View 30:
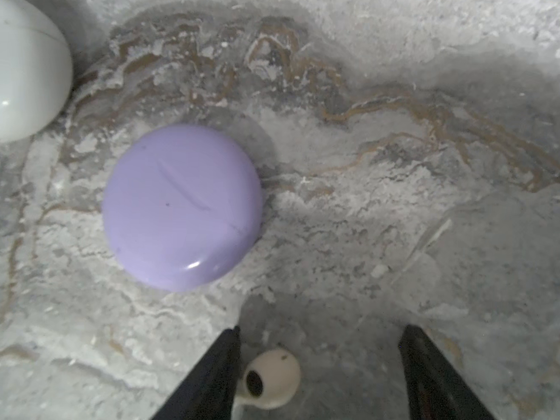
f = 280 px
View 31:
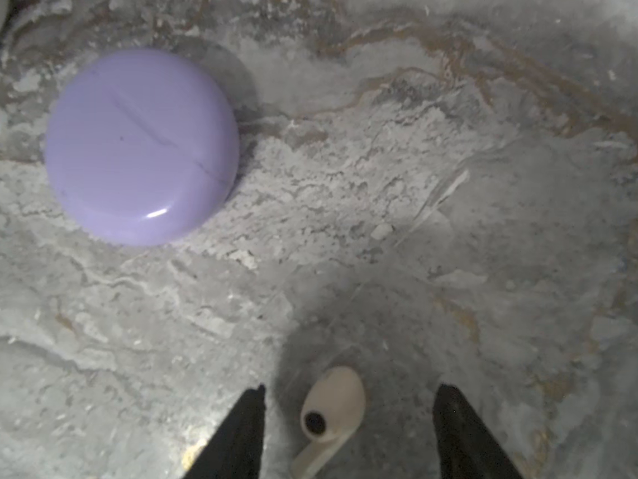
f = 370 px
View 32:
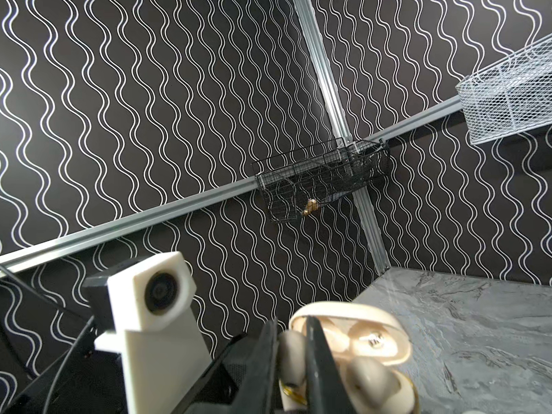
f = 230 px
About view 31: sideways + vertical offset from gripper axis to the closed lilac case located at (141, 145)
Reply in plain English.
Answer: Translate 5.1 centimeters to the left and 5.6 centimeters up.
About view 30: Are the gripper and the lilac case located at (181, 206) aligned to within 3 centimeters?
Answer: no
